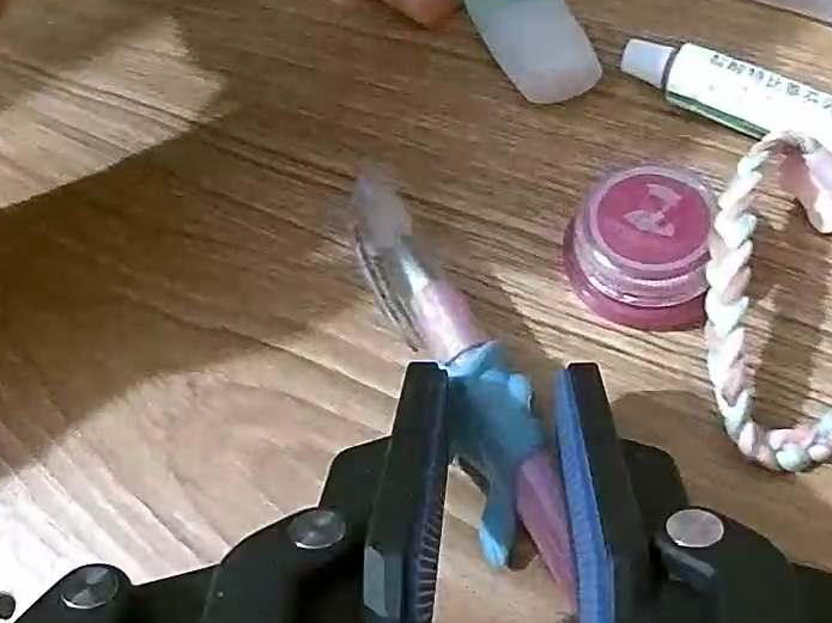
If every pixel's y were replaced by height minus y, which side would the pink jar land on, right or left?
(A) right (B) left
(A) right
After exchanging the two side halves of this picture, would the right half contain the pink jar?
(A) no (B) yes
(A) no
